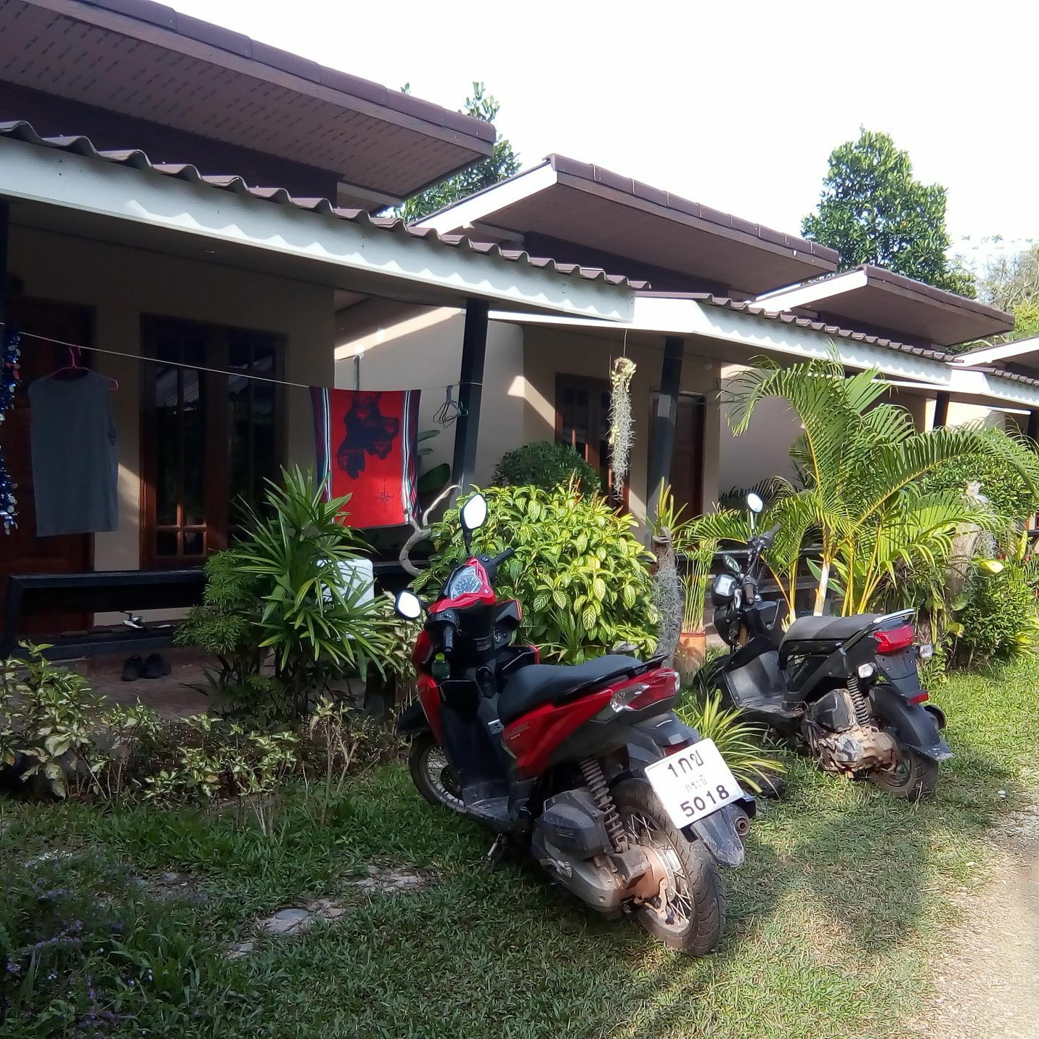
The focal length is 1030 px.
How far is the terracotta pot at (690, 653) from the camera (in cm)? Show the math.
Edge pixels: (693, 632), (685, 682)
True size ≈ 38.7 cm
Apparent size = √((693 - 685)² + (682 - 632)²) = 51 px
Depth = focal length · true size / apparent size = 1030 · 38.7 / 51 = 781.6 cm
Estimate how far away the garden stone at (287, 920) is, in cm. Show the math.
Edge pixels: (260, 921), (308, 920)
True size ≈ 17.5 cm
Apparent size = √((308 - 260)² + (921 - 920)²) = 48 px
Depth = focal length · true size / apparent size = 1030 · 17.5 / 48 = 375.5 cm
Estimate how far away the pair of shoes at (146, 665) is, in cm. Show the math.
Edge pixels: (121, 670), (170, 665)
True size ≈ 34.7 cm
Apparent size = √((170 - 121)² + (670 - 665)²) = 49 px
Depth = focal length · true size / apparent size = 1030 · 34.7 / 49 = 729.4 cm
